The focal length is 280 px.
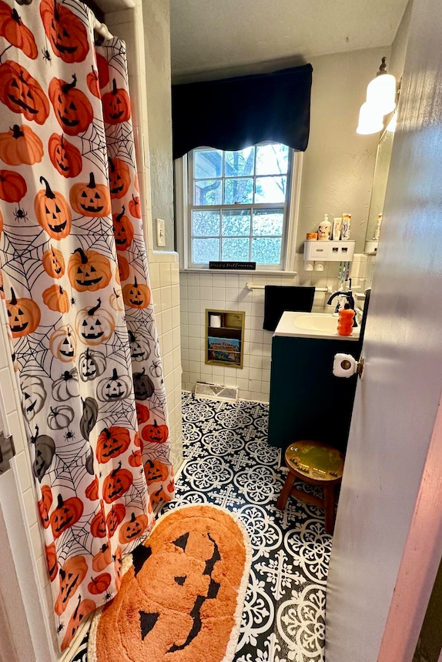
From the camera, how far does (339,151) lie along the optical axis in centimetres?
198

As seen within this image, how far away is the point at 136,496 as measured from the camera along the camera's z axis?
45.5 inches

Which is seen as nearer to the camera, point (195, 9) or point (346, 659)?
point (346, 659)

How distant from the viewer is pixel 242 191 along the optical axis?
2.30m

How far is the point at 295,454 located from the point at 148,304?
102 centimetres

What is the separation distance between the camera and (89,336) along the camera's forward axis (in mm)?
947

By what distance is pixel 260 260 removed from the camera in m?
2.35

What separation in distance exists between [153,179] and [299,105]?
1.35m

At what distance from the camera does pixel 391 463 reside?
44 cm

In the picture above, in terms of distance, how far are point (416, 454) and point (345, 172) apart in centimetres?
217

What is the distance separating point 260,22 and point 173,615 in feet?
9.47

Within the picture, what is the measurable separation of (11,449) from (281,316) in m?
1.80

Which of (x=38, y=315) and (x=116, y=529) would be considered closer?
(x=38, y=315)

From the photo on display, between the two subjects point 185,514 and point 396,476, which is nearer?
point 396,476

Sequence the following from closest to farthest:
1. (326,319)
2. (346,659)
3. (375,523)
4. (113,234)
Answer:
(375,523) → (346,659) → (113,234) → (326,319)

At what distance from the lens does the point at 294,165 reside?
2063 millimetres

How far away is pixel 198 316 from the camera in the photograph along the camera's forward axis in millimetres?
2519

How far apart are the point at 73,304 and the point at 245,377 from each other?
1839 mm

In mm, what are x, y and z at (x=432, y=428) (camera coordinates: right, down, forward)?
(232, 108, 304)

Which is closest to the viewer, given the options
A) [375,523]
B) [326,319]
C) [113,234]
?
[375,523]

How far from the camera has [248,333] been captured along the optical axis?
2.42m

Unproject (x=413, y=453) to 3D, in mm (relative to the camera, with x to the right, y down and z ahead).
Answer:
(246, 158, 354)

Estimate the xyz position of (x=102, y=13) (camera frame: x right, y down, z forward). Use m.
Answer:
(-0.43, -1.16, 1.05)
